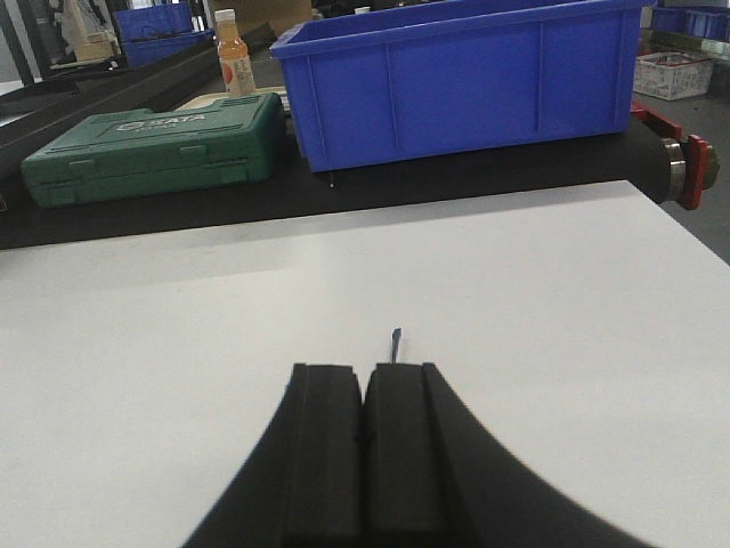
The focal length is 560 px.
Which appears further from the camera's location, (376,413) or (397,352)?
(397,352)

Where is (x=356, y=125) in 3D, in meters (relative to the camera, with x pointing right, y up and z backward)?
(-0.012, 0.175, -0.751)

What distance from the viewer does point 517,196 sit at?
0.72 meters

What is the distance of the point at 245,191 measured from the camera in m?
0.79

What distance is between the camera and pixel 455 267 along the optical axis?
1.897 ft

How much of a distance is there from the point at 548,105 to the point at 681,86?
11.375ft

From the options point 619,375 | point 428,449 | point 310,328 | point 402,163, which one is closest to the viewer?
point 428,449

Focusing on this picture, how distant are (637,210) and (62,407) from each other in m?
0.60

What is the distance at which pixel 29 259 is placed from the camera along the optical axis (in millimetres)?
752

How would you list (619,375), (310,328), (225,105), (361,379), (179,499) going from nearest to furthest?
1. (179,499)
2. (619,375)
3. (361,379)
4. (310,328)
5. (225,105)

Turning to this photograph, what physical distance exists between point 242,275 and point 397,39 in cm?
34.3

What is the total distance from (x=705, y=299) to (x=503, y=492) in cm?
47.2

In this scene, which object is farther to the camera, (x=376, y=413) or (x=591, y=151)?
(x=591, y=151)

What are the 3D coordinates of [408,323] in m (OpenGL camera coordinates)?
(0.039, -0.060, -0.500)

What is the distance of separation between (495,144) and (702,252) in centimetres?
30.4

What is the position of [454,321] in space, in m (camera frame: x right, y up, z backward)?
(0.078, -0.057, -0.493)

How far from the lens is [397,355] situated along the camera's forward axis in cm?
46.2

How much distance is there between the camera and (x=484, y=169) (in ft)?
2.47

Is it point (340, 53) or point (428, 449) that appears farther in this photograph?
point (340, 53)

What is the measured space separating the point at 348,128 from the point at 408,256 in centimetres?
23.0

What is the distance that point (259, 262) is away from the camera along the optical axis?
0.65 m

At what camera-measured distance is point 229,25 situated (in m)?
1.16

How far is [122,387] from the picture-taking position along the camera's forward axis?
1.563 ft
